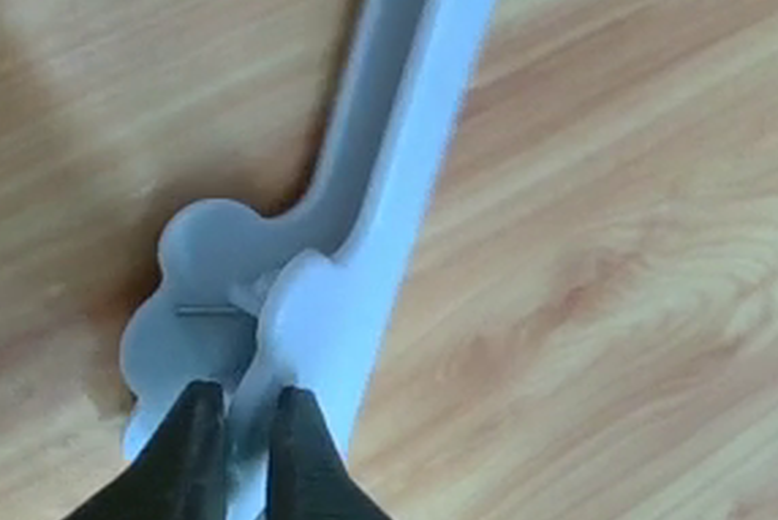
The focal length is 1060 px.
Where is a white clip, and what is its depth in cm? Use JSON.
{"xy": [265, 306], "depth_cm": 14.5}
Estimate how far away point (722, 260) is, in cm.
22.6
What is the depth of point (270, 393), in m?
0.15
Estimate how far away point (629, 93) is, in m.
0.18
